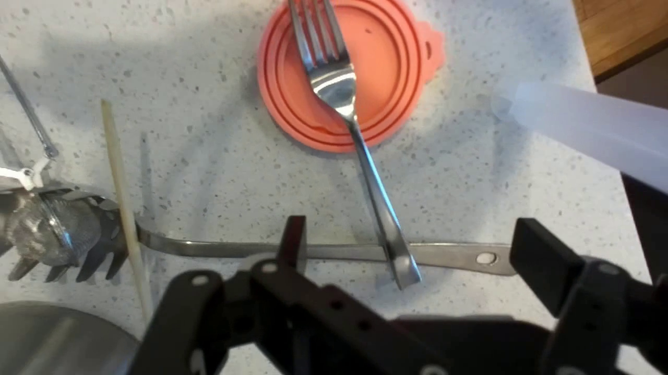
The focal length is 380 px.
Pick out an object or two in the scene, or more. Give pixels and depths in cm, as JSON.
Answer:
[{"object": "pink lid", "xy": [378, 60], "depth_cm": 21.6}, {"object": "fork", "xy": [366, 157], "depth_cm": 22.8}, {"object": "pasta server", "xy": [209, 248], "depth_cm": 25.6}]

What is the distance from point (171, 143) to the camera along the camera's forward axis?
23.0 centimetres

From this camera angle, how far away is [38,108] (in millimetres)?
217

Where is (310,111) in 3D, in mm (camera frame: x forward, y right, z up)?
(221, -16, 45)

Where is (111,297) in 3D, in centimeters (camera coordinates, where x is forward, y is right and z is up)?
(27.2, -16.0, -7.7)

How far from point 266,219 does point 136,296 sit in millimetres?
112

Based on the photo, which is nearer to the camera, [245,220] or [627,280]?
[627,280]

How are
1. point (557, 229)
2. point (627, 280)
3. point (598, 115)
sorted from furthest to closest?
point (557, 229), point (598, 115), point (627, 280)

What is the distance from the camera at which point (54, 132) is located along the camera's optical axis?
0.223m

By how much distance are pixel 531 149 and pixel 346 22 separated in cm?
14.0

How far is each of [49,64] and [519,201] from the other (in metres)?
0.293

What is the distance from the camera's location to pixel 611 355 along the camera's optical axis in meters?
0.074

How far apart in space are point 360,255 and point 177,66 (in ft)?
0.540

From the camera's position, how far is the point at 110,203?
219 millimetres

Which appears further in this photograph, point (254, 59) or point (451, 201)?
point (451, 201)

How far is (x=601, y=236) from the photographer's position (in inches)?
10.67

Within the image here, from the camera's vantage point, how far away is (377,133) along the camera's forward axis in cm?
22.9

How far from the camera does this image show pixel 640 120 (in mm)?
143
